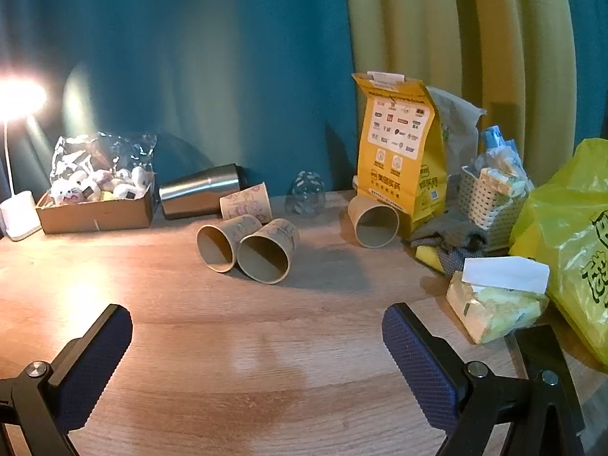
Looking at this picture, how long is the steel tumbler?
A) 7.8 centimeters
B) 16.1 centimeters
B
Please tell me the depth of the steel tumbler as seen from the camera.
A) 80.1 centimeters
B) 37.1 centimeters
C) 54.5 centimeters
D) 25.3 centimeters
C
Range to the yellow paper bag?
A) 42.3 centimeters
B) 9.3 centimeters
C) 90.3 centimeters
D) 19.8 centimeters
A
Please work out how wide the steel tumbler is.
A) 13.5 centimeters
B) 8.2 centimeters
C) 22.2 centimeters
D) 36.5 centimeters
B
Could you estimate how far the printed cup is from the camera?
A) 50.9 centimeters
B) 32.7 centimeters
A
